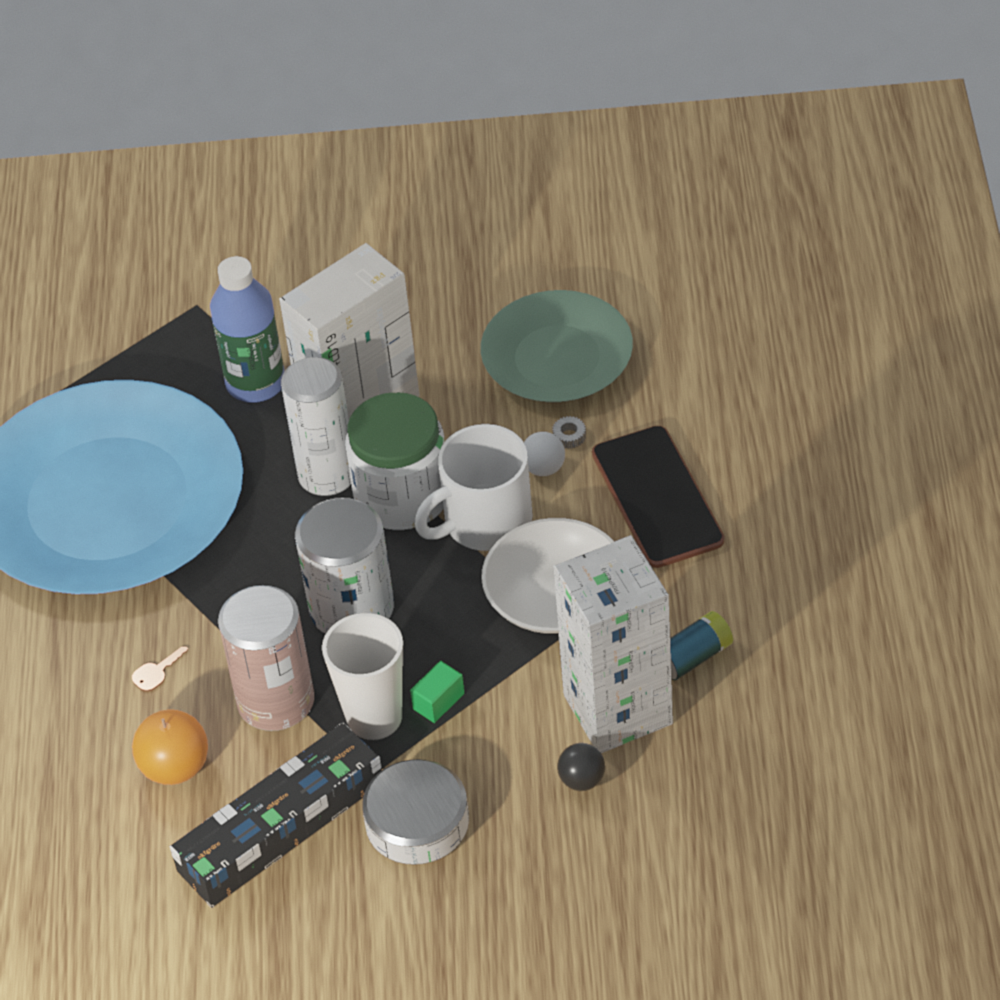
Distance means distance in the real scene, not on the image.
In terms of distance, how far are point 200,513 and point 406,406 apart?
21.5 cm

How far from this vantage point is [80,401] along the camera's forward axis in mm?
2688

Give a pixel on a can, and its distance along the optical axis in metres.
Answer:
[343,562], 2.430 metres

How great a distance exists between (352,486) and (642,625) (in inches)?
15.04

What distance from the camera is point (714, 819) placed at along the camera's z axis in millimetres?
2370

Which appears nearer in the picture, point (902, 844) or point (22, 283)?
point (902, 844)

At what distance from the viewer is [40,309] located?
9.170 ft

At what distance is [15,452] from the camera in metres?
2.66

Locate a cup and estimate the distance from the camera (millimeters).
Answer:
(367,672), 2447 millimeters

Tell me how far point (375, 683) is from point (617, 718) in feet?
0.66

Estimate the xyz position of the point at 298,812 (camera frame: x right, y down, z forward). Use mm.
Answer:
(-163, 253, 2353)

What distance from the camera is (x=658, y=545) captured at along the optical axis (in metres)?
2.55

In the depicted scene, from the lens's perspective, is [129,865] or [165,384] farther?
[165,384]

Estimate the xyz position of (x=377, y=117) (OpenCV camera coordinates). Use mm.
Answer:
(-174, -544, 4129)

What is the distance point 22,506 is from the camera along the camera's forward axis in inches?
103.45

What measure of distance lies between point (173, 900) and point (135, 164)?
0.88 meters

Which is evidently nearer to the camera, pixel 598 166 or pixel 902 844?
pixel 902 844

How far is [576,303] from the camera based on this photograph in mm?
2734

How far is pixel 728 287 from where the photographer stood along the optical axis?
9.039ft
